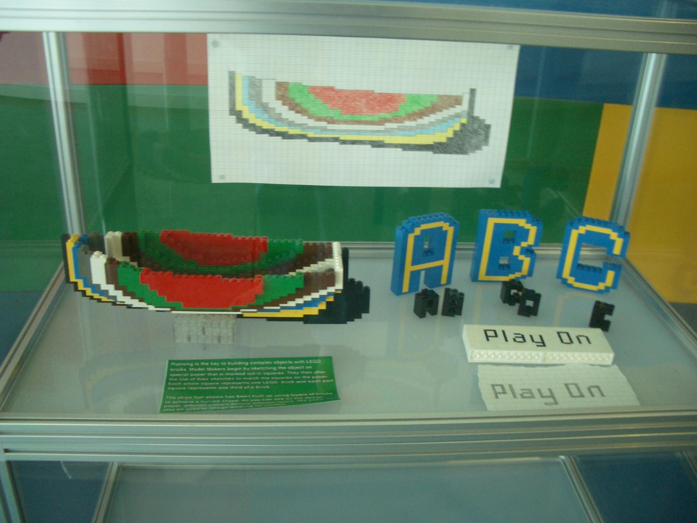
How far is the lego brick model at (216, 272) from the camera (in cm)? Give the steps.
Opposite edges: (64, 262), (369, 287)
True size ≈ 32.8 cm
Size in pixels = √((369 - 64)² + (287 - 262)²) = 306 px
Focal length ≈ 700 px
Distance from the camera = focal length · true size / size in pixels = 700 · 32.8 / 306 = 75.0 cm
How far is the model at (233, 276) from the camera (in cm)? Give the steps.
Opposite edges: (64, 264), (370, 287)
True size ≈ 32.8 cm
Size in pixels = √((370 - 64)² + (287 - 264)²) = 307 px
Distance from the camera = focal length · true size / size in pixels = 700 · 32.8 / 307 = 74.8 cm
